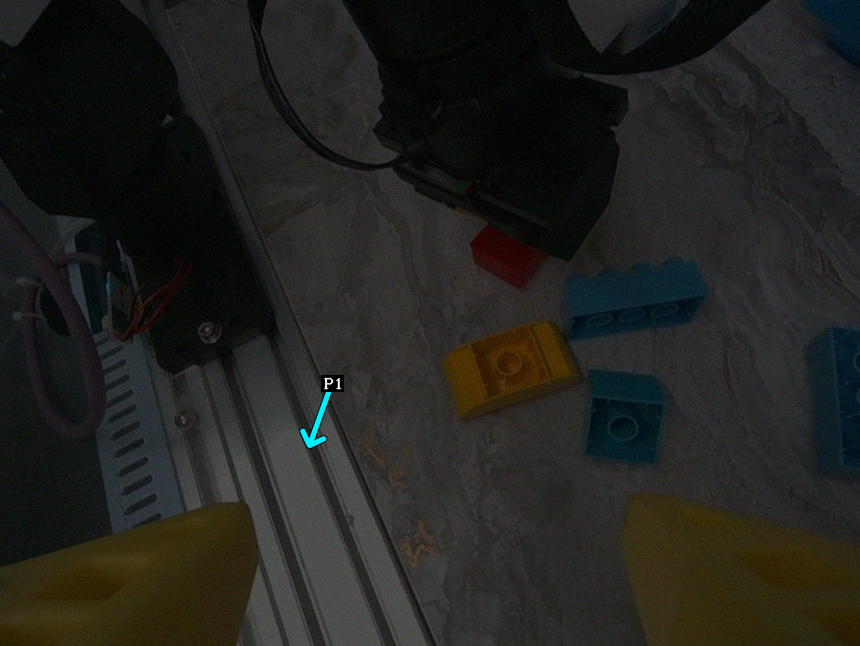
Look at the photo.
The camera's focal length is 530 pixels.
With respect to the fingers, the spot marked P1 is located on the left.
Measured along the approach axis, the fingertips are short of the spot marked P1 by 152 mm.
